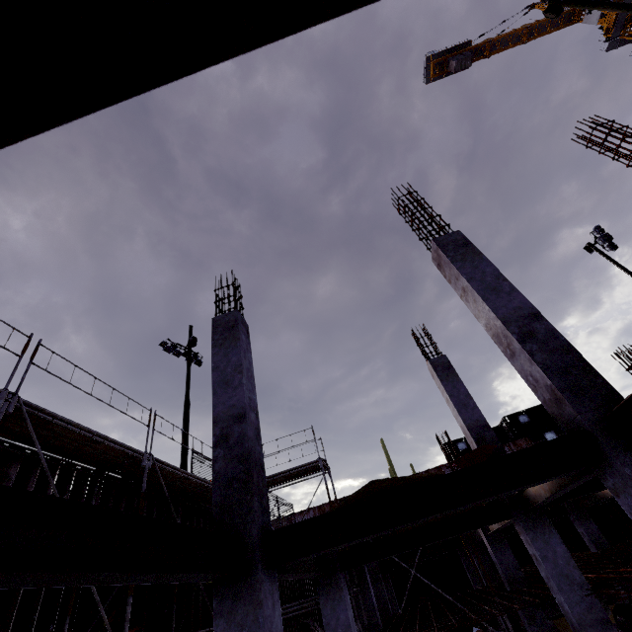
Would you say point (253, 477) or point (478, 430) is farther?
point (478, 430)

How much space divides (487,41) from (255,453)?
6135 cm

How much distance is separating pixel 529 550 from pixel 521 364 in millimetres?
5554

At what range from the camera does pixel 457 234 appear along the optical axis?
21.5ft

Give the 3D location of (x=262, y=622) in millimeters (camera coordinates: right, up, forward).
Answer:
(-603, -3438, 3543)

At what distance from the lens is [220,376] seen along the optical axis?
582 centimetres

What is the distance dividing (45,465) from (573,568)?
35.7 ft

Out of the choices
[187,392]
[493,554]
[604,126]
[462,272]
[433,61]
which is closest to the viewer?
[462,272]

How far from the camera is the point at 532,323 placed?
16.2ft

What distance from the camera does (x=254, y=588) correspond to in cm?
375

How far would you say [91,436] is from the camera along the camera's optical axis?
7305 millimetres

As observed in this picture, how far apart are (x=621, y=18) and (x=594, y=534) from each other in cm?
5820

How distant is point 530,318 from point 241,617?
5.62 m

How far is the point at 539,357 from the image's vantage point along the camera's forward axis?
15.0 ft

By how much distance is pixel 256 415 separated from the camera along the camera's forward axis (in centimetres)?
567

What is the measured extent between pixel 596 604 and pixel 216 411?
8.41 meters

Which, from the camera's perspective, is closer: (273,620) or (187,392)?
(273,620)

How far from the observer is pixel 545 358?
455cm

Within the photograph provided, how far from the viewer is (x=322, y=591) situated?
7465 millimetres

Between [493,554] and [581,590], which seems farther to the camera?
[493,554]

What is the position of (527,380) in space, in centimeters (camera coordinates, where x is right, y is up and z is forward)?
(329, -101, 491)

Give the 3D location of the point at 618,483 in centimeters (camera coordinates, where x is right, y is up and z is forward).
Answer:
(359, -198, 374)

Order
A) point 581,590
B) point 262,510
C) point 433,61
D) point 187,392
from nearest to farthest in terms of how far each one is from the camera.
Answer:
point 262,510, point 581,590, point 187,392, point 433,61
